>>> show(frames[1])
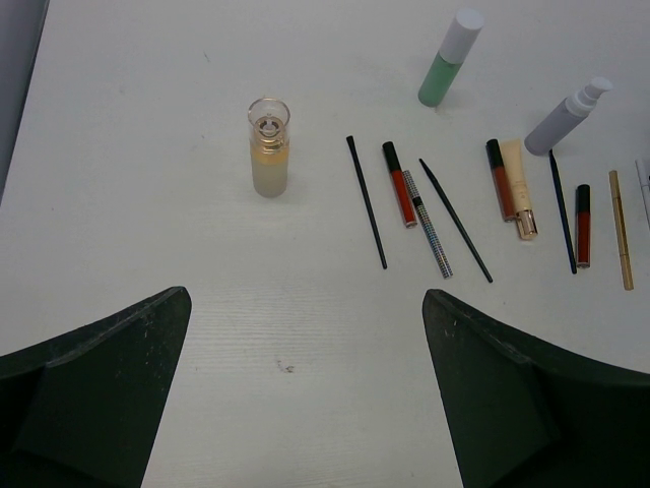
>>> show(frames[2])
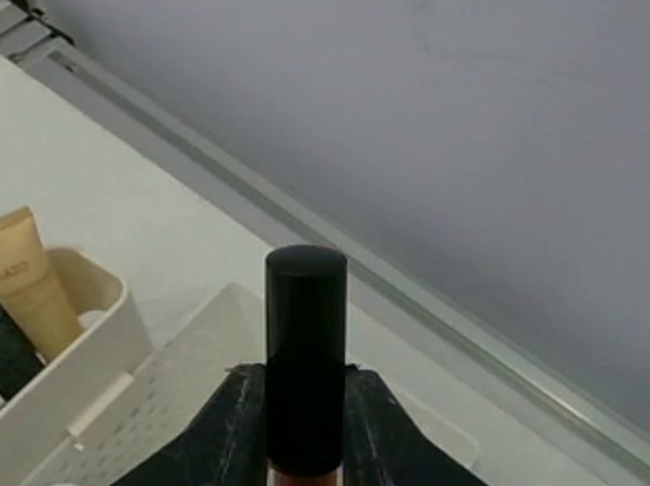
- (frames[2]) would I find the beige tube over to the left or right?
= left
